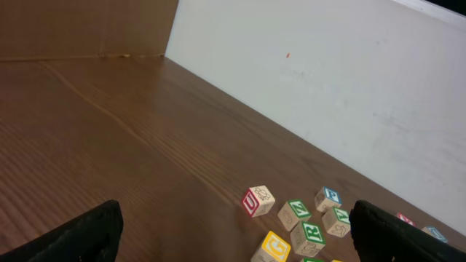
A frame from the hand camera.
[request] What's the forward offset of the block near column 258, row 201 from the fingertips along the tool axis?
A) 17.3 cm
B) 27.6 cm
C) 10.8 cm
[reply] A)
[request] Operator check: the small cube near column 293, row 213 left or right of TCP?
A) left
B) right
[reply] B)
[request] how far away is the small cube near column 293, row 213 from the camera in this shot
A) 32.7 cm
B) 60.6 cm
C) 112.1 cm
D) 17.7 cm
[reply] A)
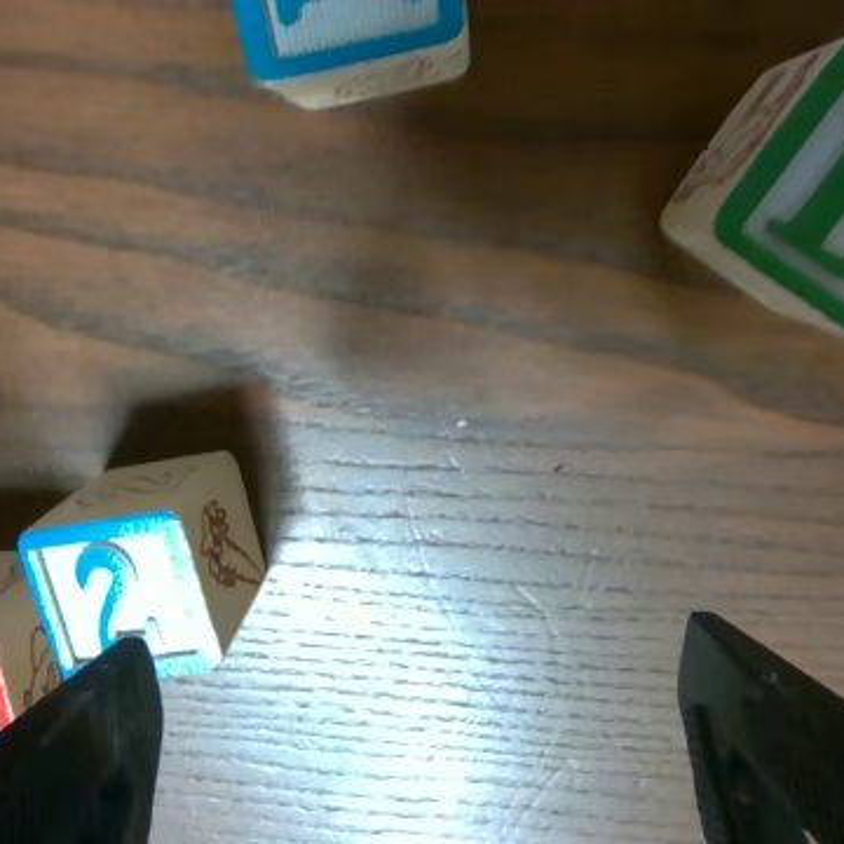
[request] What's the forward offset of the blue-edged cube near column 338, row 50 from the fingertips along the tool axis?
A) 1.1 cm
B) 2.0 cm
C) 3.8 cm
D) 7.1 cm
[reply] C)
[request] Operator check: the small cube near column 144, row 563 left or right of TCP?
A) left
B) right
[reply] A)
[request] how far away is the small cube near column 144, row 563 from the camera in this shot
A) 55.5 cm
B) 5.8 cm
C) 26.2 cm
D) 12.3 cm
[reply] D)
